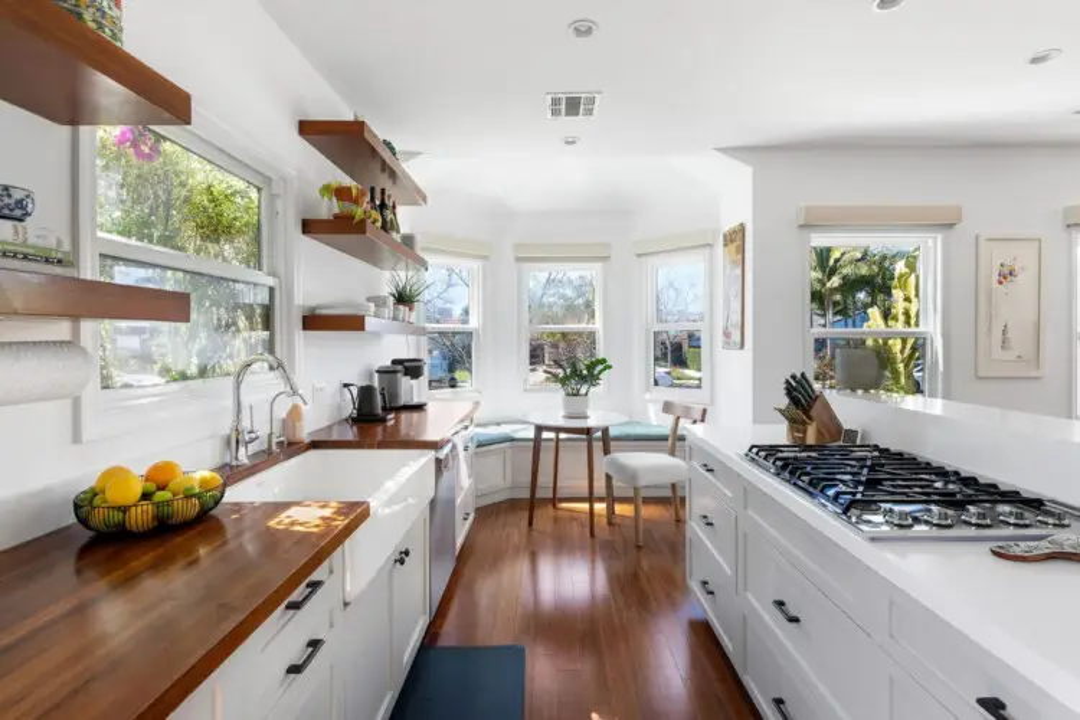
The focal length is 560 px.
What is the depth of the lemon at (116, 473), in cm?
121.4
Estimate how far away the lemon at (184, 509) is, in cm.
123.7
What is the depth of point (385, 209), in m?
3.04
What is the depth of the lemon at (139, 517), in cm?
116.8
